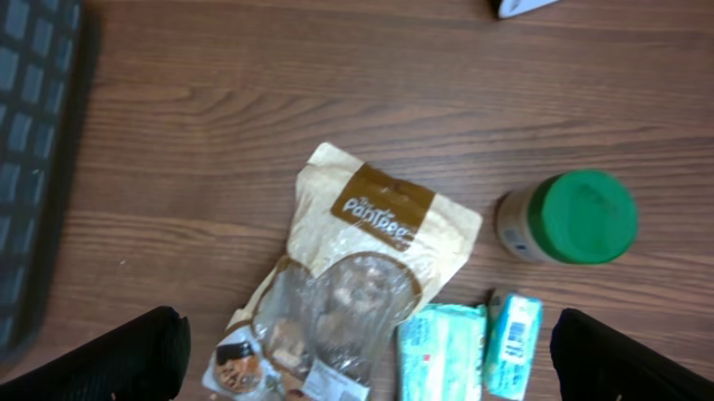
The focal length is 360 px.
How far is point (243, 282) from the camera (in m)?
0.318
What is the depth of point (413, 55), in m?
0.348
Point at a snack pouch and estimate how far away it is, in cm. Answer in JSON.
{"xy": [383, 237], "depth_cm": 28.7}
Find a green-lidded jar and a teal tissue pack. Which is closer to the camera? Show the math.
Green-lidded jar: at (566, 218), depth ≈ 24.4 cm
Teal tissue pack: at (514, 310), depth ≈ 27.1 cm
Comparison: 24.4 < 27.1
Answer: green-lidded jar
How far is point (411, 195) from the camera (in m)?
0.307
